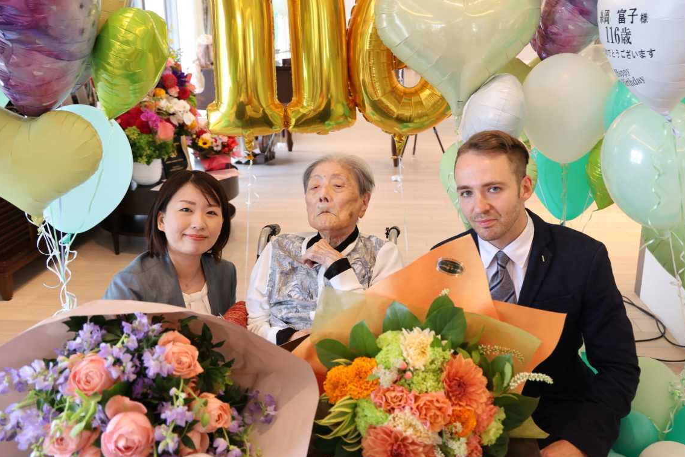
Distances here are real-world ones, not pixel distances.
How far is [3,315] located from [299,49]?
258 cm

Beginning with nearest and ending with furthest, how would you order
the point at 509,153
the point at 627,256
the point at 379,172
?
the point at 509,153, the point at 627,256, the point at 379,172

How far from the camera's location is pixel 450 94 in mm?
1758

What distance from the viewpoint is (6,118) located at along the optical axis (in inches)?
58.7

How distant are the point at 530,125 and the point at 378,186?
441cm

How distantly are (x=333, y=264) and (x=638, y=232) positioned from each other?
12.4 feet

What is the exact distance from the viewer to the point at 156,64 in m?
1.62

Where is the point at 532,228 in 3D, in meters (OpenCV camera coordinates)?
(0.45, 0.00, 1.58)

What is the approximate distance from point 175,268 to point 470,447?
1.05m

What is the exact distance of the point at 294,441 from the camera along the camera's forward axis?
975 millimetres

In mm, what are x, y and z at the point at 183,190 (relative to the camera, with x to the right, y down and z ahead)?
(-404, -98, 1740)

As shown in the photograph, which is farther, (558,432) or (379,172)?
(379,172)

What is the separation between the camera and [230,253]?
455 cm

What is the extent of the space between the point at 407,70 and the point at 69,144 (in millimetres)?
1195

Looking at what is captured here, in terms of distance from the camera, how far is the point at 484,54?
1.65 m

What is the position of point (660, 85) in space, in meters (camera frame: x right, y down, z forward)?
(0.66, -0.30, 1.37)

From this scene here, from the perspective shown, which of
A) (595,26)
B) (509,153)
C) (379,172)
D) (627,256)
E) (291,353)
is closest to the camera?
(291,353)

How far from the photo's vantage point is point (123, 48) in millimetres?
1510

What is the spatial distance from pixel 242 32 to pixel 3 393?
109cm

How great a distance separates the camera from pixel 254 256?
4.67m

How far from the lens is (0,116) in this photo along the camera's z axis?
1.49 metres

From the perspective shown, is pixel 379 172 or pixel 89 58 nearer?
pixel 89 58

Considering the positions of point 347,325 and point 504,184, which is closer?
point 347,325
